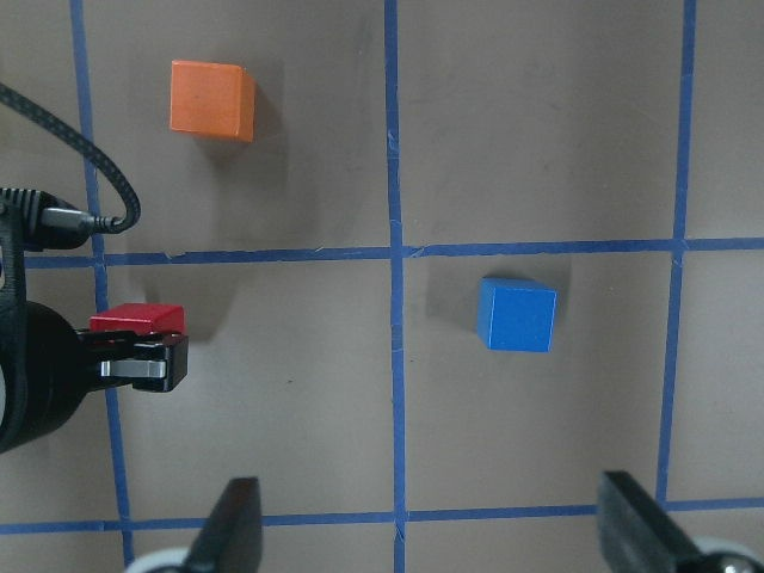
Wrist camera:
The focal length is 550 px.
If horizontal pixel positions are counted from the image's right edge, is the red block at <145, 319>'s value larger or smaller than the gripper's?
larger

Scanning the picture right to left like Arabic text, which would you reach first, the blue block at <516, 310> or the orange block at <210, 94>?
the blue block

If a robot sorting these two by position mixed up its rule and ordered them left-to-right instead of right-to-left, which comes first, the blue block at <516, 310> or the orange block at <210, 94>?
the orange block

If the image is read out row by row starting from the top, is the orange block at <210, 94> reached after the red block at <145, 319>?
no

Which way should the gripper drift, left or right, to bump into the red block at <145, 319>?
left

